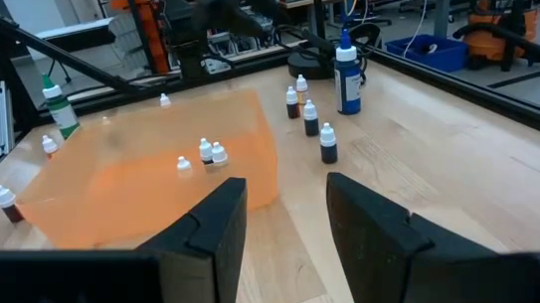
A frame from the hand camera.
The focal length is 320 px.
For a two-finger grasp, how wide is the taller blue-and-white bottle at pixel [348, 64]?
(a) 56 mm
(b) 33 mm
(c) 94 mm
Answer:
(b)
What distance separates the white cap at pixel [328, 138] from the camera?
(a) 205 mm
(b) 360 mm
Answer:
(b)
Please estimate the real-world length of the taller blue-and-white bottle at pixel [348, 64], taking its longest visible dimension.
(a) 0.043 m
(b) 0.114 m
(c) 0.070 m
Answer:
(b)
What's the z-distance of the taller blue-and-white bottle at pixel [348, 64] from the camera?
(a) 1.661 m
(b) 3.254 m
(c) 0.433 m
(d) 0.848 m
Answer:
(c)
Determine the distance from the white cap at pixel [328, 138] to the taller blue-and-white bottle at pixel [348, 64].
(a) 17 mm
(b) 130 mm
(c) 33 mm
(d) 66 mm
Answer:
(b)
